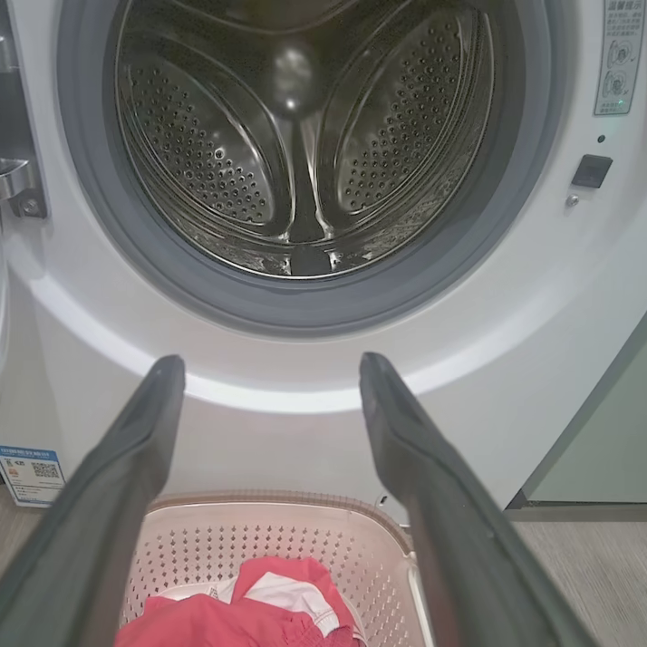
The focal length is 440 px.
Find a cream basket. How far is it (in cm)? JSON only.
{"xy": [268, 544], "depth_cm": 49.1}
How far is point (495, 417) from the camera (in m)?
0.449
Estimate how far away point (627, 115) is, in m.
0.295
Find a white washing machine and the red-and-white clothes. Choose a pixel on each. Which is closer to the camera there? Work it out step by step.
White washing machine: at (268, 417), depth ≈ 44.5 cm
Red-and-white clothes: at (250, 617), depth ≈ 40.3 cm
Compare the depths: 40.3 < 44.5
Closer to the camera: red-and-white clothes
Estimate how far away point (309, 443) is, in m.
0.469
